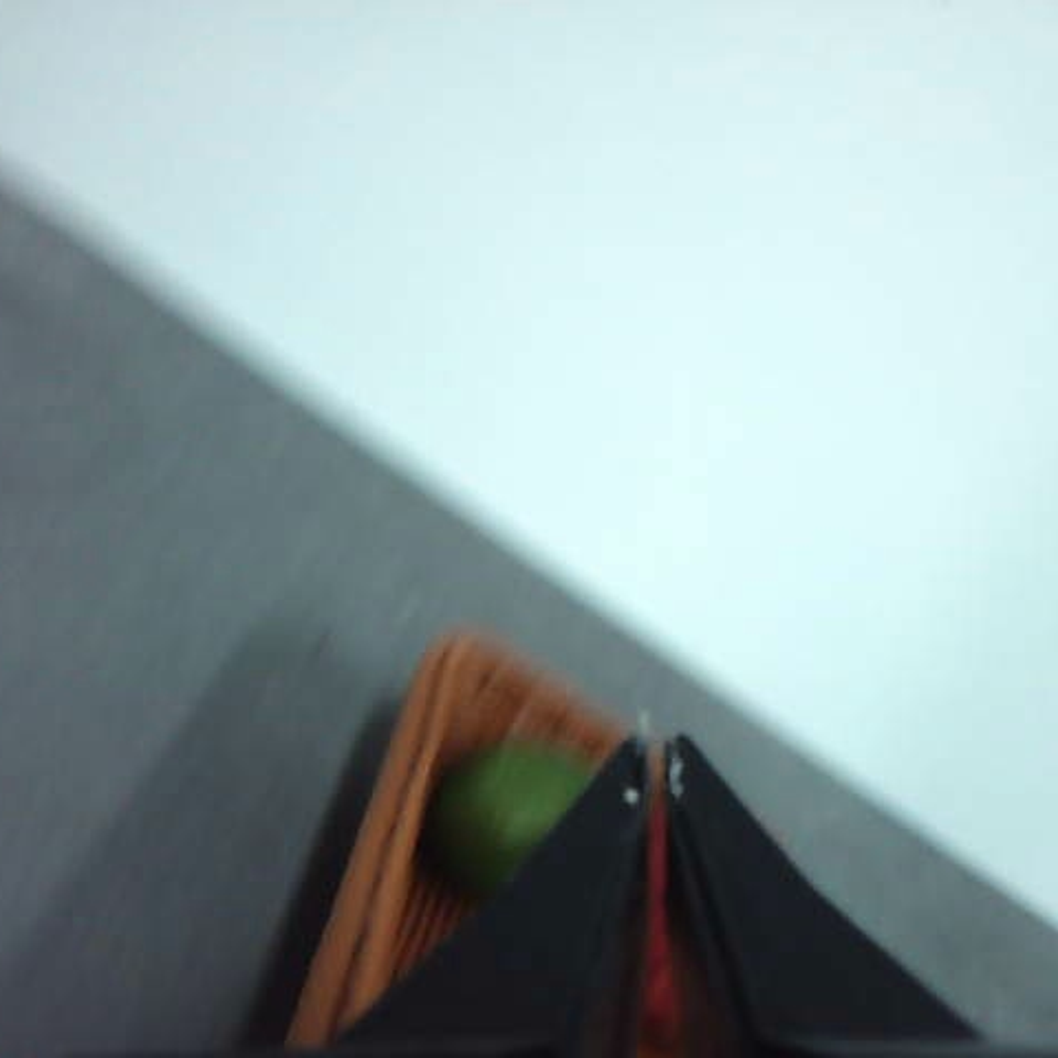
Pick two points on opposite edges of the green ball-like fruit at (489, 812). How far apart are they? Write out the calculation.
Actual size: about 5.9 cm
Opposite edges: (440, 868), (551, 743)
Size in pixels = sqrt((551 - 440)^2 + (868 - 743)^2) = 167 px
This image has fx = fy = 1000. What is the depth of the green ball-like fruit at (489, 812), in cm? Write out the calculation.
Depth = focal length * actual size / size in pixels = 1000 * 5.9 / 167 = 35.3 cm
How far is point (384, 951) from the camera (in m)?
0.246
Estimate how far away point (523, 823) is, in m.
0.354
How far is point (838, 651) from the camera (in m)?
0.792
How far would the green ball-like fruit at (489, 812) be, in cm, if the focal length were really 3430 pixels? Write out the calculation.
Depth = focal length * actual size / size in pixels = 3430 * 5.9 / 167 = 121.2 cm
